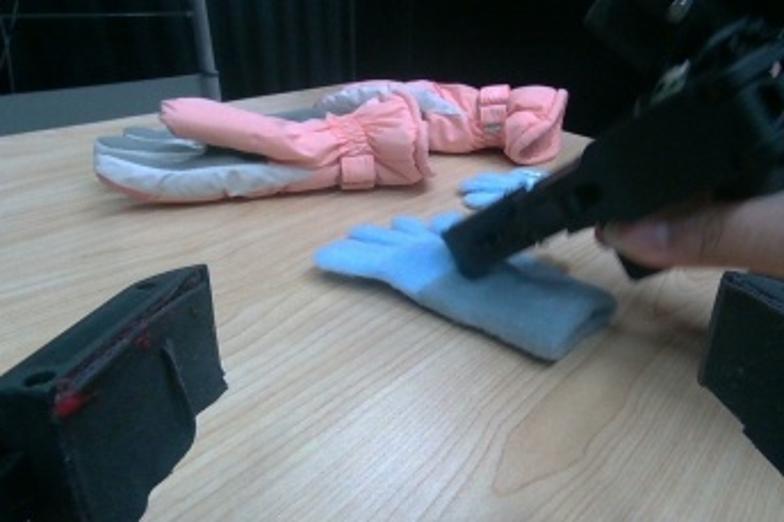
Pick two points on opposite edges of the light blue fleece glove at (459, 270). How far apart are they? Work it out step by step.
Actual size: about 13.0 cm
Edges: (356, 228), (599, 327)
Size in the image = sqrt((599 - 356)^2 + (327 - 228)^2) = 262 px
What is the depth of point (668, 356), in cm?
20.3
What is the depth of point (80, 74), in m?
1.41
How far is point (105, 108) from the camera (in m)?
1.44
